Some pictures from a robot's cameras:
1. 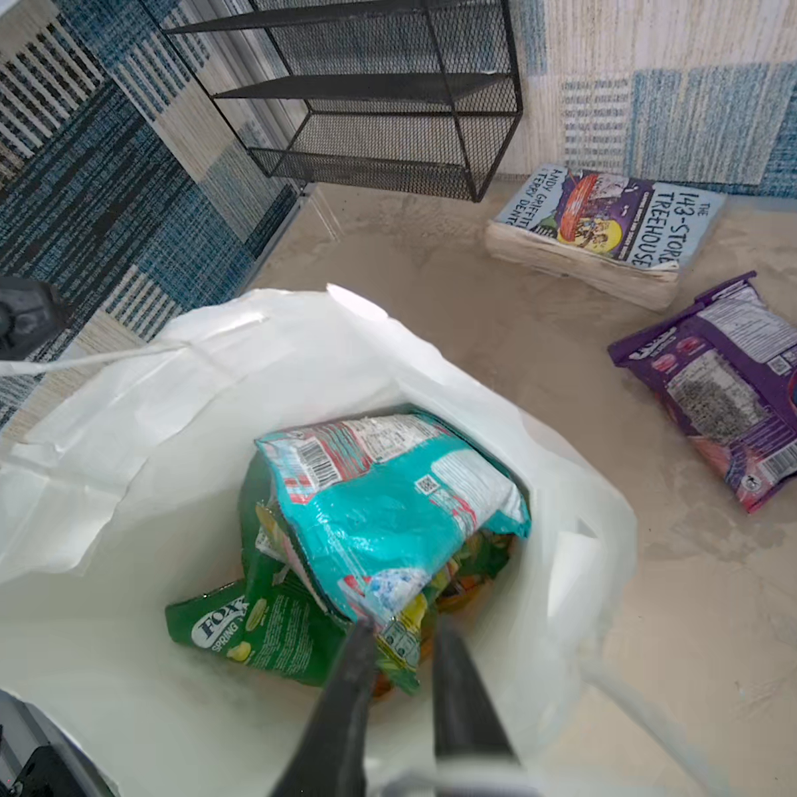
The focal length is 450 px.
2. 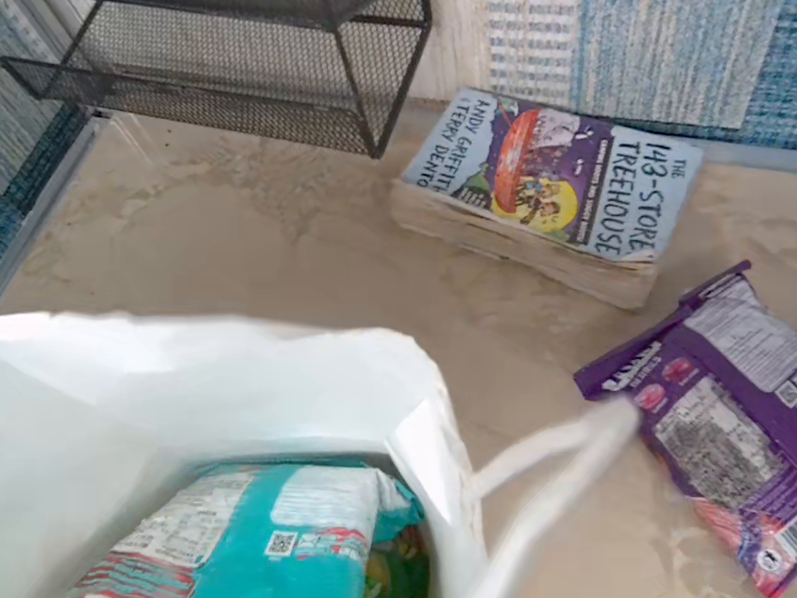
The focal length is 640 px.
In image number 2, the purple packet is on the right.
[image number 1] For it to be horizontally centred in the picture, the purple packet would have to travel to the left.
